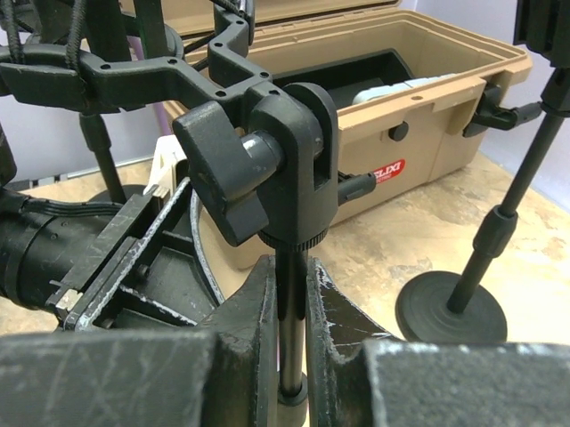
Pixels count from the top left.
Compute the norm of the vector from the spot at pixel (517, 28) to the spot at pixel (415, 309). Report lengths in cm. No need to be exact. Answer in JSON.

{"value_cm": 26}

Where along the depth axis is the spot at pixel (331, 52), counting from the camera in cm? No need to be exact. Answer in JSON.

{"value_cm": 57}

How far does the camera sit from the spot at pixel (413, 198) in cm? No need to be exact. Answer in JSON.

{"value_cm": 54}

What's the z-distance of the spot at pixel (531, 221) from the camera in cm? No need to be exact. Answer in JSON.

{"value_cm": 51}

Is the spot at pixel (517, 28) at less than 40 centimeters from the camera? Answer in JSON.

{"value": true}

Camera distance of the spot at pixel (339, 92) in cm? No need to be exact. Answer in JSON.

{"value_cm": 60}

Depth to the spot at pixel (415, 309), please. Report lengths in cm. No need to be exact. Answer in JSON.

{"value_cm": 39}

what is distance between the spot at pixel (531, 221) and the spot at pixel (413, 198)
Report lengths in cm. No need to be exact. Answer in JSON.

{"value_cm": 16}

